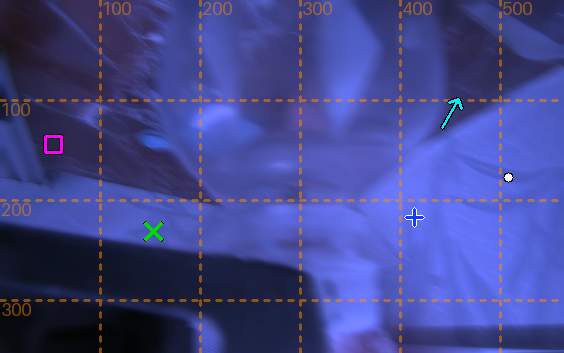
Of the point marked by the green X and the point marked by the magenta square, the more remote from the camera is the point marked by the green X.
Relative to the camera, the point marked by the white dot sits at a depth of thirty-nine centimetres.
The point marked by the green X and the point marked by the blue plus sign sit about seventy-one centimetres from each other.
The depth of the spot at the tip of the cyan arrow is thirty-eight centimetres.
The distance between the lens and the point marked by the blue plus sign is fifty centimetres.
